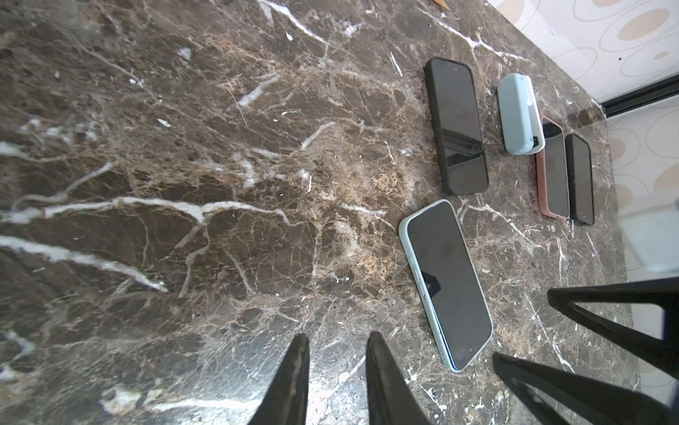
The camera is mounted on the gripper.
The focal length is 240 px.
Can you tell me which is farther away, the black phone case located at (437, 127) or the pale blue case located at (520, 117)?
The pale blue case.
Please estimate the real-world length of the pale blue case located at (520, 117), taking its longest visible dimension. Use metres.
Around 0.108 meters.
